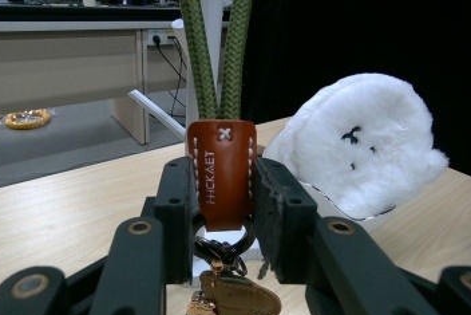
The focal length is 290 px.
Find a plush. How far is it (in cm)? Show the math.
Position in the image: (352, 144)
Endpoints: (310, 97), (418, 192)
Size in pixels = √((418 − 310)² + (192 − 97)²) = 144 px
Physical size ≈ 12.9 cm
Depth = focal length × physical size ÷ size in pixels = 290 × 12.9 ÷ 144 = 26.0 cm
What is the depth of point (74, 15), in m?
1.20
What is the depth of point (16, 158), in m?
1.60
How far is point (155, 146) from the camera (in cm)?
187.0
